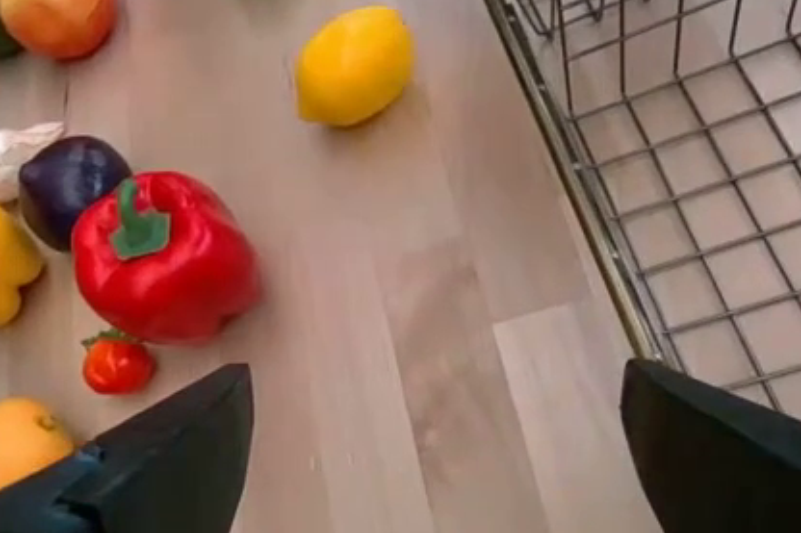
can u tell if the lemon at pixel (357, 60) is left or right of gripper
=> left
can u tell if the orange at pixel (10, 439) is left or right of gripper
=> left
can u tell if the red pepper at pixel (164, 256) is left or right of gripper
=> left
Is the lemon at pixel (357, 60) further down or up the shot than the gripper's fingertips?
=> Up.
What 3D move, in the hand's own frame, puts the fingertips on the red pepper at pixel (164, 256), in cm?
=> left: 10.2 / down: 2.5 / forward: 16.6
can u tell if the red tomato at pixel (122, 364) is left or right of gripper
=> left
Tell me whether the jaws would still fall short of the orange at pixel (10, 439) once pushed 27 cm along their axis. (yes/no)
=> No.
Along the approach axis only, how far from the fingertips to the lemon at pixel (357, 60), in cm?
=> 23.9
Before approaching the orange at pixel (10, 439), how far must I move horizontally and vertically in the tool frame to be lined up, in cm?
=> left: 18.7 / down: 11.7
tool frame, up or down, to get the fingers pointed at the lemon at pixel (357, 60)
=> up
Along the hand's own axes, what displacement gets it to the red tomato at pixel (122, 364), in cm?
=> left: 13.9 / down: 9.1 / forward: 19.2
